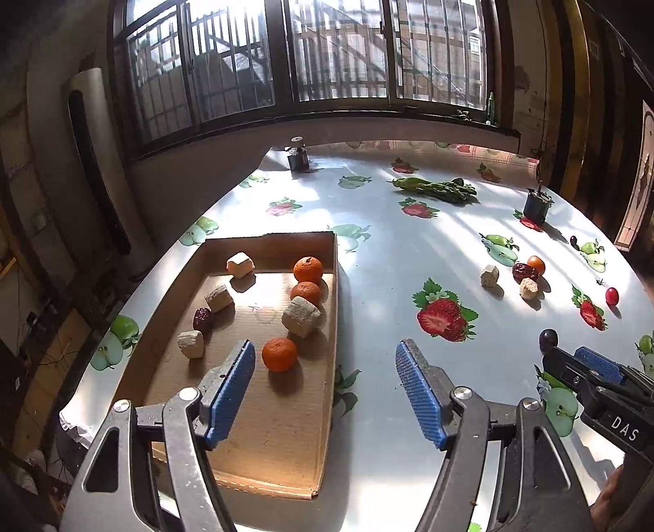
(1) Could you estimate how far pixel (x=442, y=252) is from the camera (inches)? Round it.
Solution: 13 inches
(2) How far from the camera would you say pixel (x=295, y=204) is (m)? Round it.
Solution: 0.49 meters
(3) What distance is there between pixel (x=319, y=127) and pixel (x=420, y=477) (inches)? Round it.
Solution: 55 inches
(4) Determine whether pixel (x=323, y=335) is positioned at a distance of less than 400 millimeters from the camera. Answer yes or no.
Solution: yes
